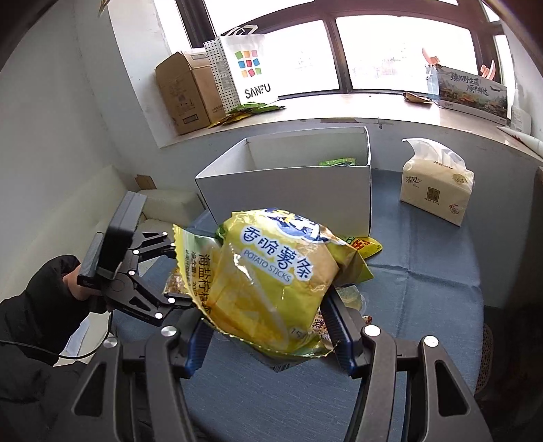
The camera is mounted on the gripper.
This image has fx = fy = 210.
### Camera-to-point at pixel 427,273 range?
0.224 meters

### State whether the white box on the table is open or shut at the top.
The white box is open at the top.

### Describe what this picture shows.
A gripper holds a shiny yellow snack packet above a dark blue-grey surface, with a white box, a tissue pack and other packages around it, and a second gripper at the left.

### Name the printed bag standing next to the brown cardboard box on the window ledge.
the SANFU bag

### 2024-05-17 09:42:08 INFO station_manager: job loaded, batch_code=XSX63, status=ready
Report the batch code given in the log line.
XSX63

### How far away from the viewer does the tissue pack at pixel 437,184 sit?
0.265 meters

